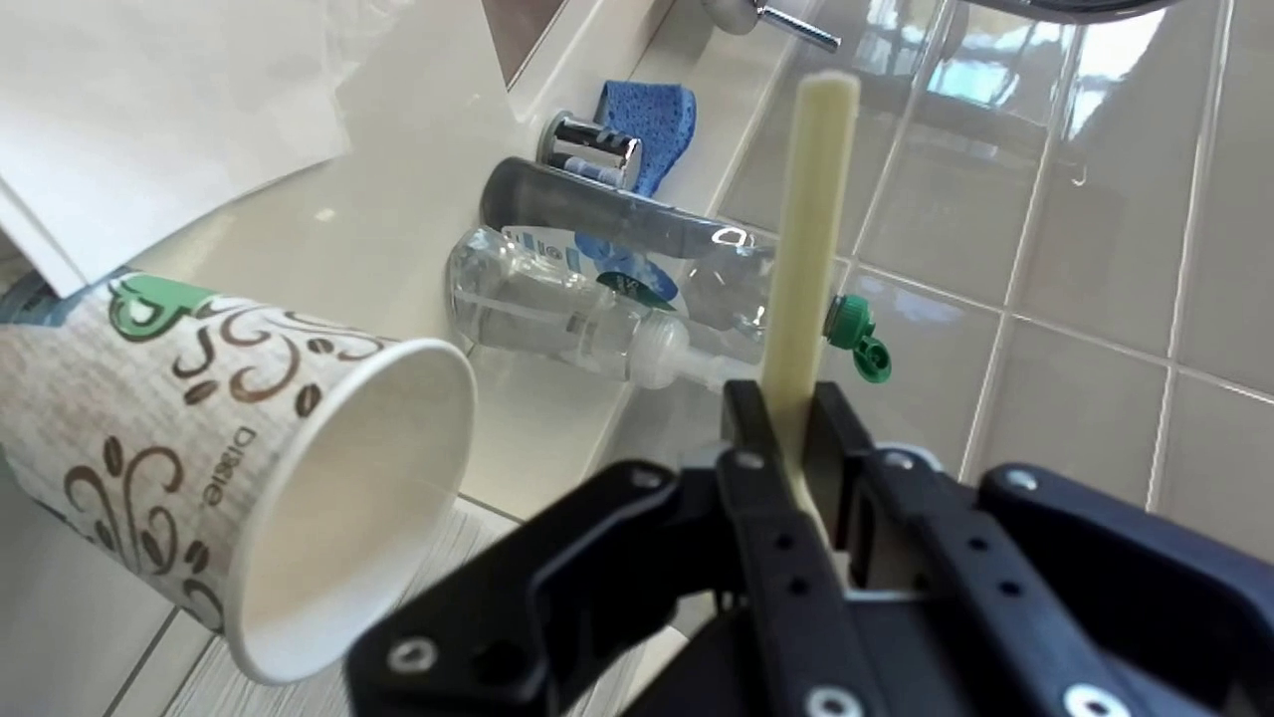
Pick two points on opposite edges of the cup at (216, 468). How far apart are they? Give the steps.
Real span ≈ 7.3 cm
Opposite edges: (185, 610), (254, 301)
Apparent span = √((254 - 185)² + (610 - 301)²) = 317 px
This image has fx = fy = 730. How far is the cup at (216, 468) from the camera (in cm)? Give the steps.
Distance = focal length · real span / apparent span = 730 · 7.3 / 317 = 16.8 cm
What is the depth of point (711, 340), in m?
0.403
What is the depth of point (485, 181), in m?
0.401
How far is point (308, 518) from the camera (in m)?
0.221
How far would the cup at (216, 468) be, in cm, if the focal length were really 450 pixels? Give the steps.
Distance = focal length · real span / apparent span = 450 · 7.3 / 317 = 10.4 cm
